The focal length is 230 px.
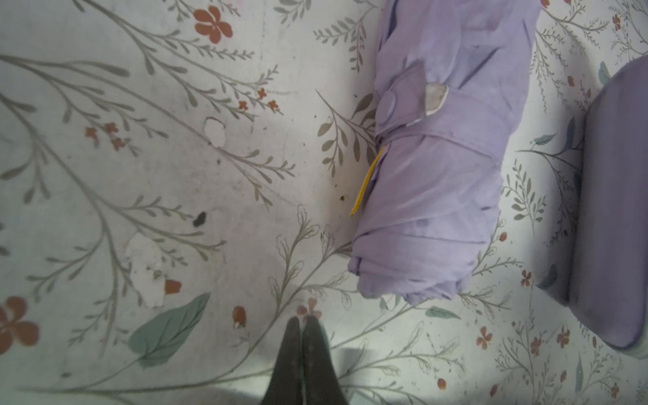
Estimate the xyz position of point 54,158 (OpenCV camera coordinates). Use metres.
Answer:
(-0.087, -0.014, 0.078)

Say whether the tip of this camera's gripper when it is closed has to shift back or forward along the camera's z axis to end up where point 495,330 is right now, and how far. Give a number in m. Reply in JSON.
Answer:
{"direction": "forward", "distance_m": 0.046}

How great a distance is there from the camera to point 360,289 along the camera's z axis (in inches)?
3.55

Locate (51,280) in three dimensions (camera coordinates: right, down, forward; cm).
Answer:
(-8.8, 2.6, 7.7)

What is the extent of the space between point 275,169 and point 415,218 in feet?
0.194

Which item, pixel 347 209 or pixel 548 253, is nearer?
pixel 347 209

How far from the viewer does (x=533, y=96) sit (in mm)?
153

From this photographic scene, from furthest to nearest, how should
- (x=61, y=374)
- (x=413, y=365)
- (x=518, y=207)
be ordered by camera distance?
(x=518, y=207) > (x=413, y=365) > (x=61, y=374)

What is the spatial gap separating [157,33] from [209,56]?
1.9 cm

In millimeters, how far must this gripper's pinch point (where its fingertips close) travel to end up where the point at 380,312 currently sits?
41

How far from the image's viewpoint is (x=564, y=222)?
0.164 metres

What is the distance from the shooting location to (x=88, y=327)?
8.0cm

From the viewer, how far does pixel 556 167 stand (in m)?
0.161

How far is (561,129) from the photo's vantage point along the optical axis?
0.163 metres

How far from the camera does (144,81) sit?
3.37 inches

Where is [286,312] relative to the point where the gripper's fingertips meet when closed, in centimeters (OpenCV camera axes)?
(-1.0, -0.4, 0.5)

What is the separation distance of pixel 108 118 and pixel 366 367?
14.9 cm

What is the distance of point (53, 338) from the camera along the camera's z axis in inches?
3.03

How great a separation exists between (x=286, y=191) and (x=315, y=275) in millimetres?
39

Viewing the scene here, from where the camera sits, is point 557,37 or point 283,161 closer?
point 283,161

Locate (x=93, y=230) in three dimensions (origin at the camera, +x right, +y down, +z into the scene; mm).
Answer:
(-76, 10, 81)

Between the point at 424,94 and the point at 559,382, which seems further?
the point at 559,382

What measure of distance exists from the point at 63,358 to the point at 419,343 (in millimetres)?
153

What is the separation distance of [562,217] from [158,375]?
0.844 feet

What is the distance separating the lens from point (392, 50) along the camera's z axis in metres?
0.092

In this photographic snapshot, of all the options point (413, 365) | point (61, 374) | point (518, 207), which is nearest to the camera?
point (61, 374)

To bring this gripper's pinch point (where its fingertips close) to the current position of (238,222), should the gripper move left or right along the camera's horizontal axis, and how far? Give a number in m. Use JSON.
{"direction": "left", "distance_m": 0.029}
